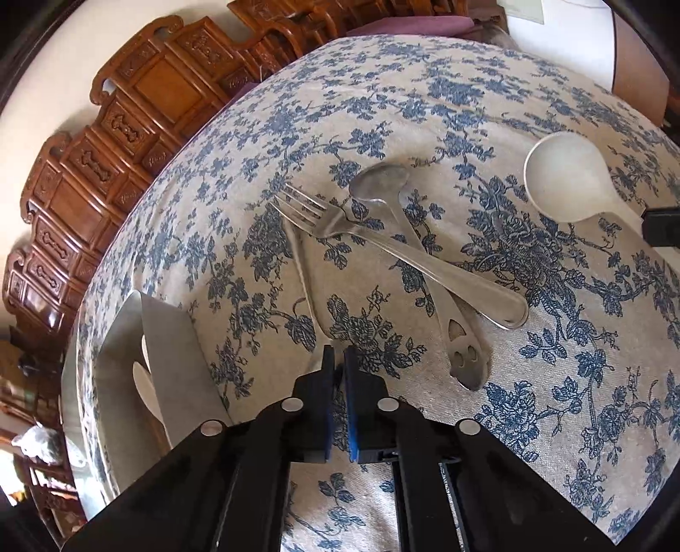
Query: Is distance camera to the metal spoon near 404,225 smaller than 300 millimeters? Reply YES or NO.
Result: YES
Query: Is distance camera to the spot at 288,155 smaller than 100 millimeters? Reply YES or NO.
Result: NO
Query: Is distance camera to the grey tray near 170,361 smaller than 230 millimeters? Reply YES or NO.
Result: YES
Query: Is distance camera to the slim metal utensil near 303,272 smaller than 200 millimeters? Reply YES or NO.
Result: YES
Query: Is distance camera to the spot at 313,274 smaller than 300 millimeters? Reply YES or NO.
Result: YES
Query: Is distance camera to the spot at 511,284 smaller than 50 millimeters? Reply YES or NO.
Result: NO
